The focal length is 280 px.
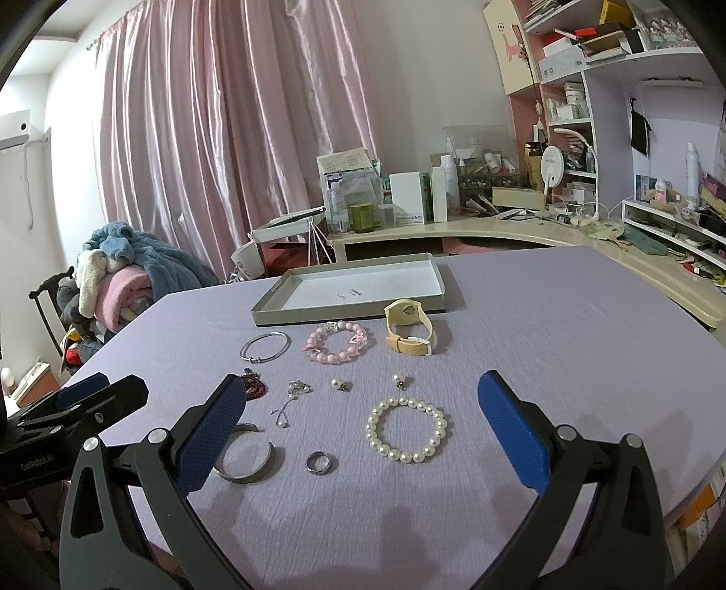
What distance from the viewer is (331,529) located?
0.141 meters

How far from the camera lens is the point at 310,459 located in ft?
0.660

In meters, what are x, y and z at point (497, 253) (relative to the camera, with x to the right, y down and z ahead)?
(0.294, -0.090, 0.556)

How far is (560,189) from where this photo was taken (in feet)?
2.763

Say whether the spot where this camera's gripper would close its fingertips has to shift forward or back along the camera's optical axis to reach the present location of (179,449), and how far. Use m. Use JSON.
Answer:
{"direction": "back", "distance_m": 0.070}

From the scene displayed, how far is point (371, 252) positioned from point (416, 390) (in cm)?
74.2

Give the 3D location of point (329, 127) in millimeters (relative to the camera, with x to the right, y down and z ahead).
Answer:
(-145, -742, 1074)

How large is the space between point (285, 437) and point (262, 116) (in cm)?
124.2

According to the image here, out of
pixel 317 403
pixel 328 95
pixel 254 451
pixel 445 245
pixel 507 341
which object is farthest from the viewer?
pixel 328 95

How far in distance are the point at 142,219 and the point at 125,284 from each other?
605 mm

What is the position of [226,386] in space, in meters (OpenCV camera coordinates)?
(-0.051, 0.034, 0.092)

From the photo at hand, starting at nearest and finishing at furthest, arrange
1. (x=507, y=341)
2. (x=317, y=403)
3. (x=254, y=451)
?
(x=254, y=451) → (x=317, y=403) → (x=507, y=341)

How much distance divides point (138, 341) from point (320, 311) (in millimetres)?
420

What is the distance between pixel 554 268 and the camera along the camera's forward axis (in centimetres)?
44.3

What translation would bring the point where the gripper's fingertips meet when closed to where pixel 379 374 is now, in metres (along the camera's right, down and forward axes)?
(0.017, 0.047, 0.160)

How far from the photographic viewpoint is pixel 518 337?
0.972 ft

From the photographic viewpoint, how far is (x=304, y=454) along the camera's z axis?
0.207 meters

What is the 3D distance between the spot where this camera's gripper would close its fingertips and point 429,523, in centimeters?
12.3

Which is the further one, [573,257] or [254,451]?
[573,257]

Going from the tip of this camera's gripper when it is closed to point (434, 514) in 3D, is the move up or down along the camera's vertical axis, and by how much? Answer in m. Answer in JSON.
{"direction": "down", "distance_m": 0.112}

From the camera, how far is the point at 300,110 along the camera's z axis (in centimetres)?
104.3

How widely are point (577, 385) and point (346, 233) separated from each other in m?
0.829

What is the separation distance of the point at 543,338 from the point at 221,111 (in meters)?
1.369

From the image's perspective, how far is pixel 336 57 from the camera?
0.917 metres

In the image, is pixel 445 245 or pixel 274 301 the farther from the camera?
pixel 445 245

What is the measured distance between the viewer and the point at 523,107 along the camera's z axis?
3.175ft

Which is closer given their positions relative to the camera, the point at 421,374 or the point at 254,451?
the point at 254,451
